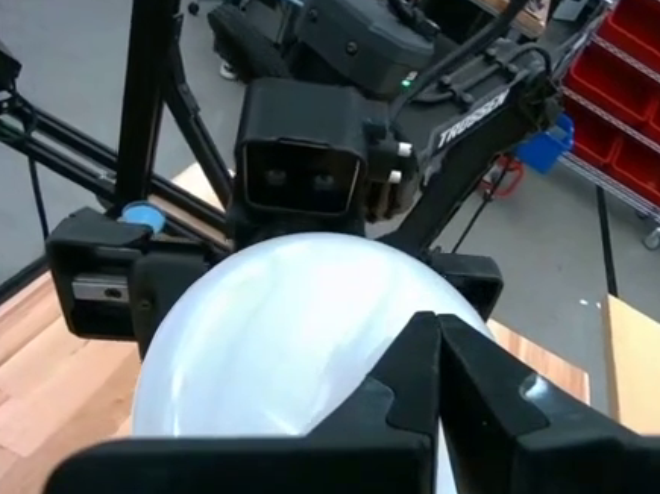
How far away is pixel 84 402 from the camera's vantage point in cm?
46.7

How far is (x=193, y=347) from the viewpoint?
0.428ft

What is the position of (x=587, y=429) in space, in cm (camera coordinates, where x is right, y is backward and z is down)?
(3.1, -5.6, 2.2)

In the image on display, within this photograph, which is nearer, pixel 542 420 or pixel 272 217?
pixel 542 420

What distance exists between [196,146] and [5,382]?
29.2 centimetres

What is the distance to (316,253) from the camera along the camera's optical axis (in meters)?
0.14

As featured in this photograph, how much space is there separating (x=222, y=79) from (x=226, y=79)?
0.069 feet

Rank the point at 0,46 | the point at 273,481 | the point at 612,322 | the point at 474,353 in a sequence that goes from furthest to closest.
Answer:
the point at 612,322 > the point at 0,46 > the point at 474,353 > the point at 273,481

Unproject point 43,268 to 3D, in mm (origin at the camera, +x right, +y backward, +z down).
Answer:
(-285, -525, 22)

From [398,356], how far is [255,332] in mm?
58

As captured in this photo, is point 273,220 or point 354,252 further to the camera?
point 273,220

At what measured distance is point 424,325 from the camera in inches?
3.83

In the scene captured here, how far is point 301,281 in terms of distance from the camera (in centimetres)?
13.8

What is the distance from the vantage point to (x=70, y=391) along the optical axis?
1.538ft

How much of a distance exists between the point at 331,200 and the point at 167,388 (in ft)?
0.37

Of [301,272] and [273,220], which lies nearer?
[301,272]

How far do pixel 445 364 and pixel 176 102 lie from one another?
1.751ft

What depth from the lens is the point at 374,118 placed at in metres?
0.23

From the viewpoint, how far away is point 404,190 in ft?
0.87

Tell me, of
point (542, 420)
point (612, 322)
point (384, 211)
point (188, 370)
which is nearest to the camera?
point (542, 420)

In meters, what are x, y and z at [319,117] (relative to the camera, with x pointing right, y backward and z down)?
(-0.004, -0.204, -0.053)

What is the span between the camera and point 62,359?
1.587ft
